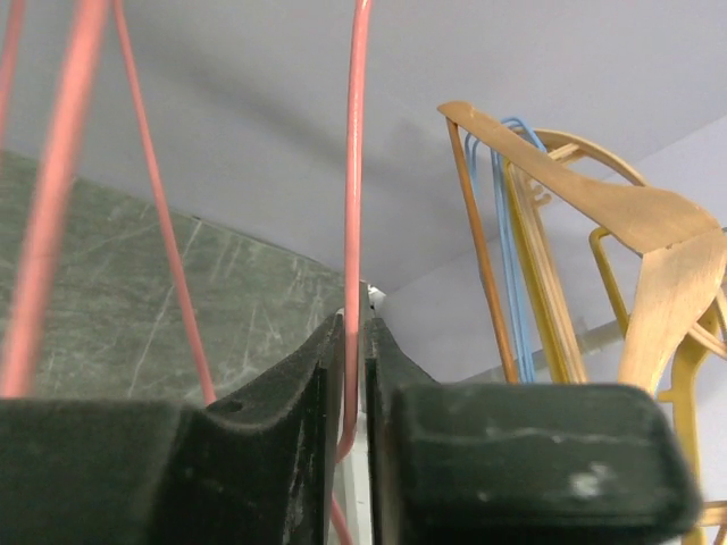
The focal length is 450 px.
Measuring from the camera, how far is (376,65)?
18.10 inches

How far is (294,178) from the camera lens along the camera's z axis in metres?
0.584

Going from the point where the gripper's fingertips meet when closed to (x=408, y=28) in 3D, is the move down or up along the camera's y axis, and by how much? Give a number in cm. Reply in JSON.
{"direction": "up", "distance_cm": 24.9}

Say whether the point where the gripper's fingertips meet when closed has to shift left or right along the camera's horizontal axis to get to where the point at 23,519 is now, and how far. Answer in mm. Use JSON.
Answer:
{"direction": "left", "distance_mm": 19}

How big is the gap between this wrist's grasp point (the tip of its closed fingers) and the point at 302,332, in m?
0.520

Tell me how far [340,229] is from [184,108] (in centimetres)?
28.7

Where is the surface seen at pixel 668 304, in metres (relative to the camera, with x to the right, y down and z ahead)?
(0.178, 0.021, 0.265)

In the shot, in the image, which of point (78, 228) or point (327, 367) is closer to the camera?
point (327, 367)

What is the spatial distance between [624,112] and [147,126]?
0.558m

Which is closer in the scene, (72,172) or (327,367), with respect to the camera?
(327,367)

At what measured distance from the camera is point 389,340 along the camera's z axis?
11.7 cm

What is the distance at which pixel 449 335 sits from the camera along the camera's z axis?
2.405 ft

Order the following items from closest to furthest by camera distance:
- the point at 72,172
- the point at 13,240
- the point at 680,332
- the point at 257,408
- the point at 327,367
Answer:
the point at 257,408
the point at 327,367
the point at 680,332
the point at 13,240
the point at 72,172

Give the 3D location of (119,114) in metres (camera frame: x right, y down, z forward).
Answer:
(-0.262, -0.161, 0.460)

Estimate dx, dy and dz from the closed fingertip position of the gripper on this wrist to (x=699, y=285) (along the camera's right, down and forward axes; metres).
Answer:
(0.193, -0.007, 0.107)

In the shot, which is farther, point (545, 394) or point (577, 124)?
point (577, 124)

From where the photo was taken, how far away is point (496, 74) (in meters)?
0.481

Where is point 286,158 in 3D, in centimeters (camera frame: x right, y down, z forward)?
(-10.5, -13.7, 55.2)

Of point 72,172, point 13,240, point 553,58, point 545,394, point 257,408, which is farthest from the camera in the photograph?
point 72,172

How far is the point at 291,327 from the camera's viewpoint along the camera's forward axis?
64.1 centimetres

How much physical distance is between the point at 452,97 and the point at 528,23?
0.105 m

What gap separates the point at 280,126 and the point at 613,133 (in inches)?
16.63

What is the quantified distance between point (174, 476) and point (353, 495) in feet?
2.013

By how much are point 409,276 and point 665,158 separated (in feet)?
1.389

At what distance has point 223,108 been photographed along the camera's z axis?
0.476 m

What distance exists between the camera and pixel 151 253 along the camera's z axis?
1.741ft

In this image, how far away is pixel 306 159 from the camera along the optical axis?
1.835 feet
